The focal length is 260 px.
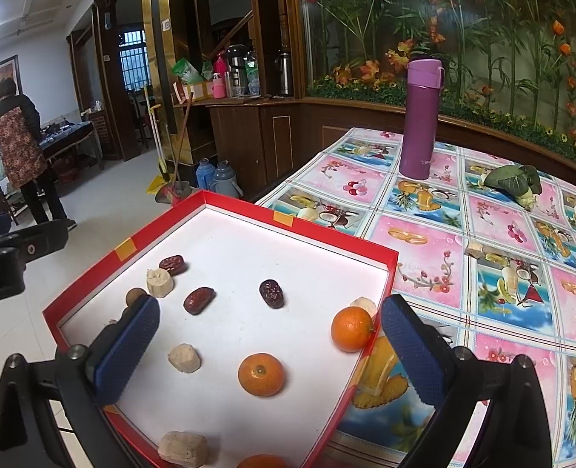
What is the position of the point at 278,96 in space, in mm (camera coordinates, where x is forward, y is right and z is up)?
(1491, -52, 866)

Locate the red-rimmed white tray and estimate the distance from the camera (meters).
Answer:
(306, 232), 0.295 meters

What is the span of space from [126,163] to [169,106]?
168.4cm

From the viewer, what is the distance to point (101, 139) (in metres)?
2.972

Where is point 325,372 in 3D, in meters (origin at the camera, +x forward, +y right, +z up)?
(0.180, 0.030, -0.106)

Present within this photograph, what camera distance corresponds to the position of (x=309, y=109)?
138.9cm

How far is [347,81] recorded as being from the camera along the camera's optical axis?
4.059 ft

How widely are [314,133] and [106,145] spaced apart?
3.300m

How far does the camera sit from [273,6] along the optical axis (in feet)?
3.938

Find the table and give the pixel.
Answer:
(498,283)

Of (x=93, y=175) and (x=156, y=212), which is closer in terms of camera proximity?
(x=156, y=212)

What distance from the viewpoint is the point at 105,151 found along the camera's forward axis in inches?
121.62

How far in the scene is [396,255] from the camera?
25.0cm

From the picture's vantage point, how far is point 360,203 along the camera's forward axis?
383mm

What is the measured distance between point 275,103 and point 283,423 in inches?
59.38

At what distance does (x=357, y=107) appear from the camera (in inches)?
48.65

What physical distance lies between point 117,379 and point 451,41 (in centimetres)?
150.7

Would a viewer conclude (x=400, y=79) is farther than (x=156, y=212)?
No

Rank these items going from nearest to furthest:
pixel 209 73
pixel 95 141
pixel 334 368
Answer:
1. pixel 334 368
2. pixel 209 73
3. pixel 95 141
